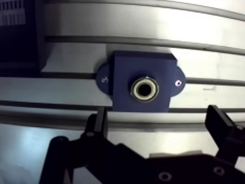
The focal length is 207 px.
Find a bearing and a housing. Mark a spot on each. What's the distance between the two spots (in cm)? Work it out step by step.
Bearing: pixel (145, 88), depth ≈ 24.9 cm
Housing: pixel (126, 95), depth ≈ 25.5 cm
Difference across the image ≈ 2.4 cm
Depth difference = 25.5 - 24.9 = 0.6 cm
Straight-line distance = √(difference across the image² + depth difference²) = √(2.4² + 0.6²) = 2.5 cm
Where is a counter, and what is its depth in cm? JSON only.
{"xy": [227, 27], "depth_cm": 24.1}
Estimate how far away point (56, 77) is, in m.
0.27
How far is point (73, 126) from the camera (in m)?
0.30
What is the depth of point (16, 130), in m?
0.29
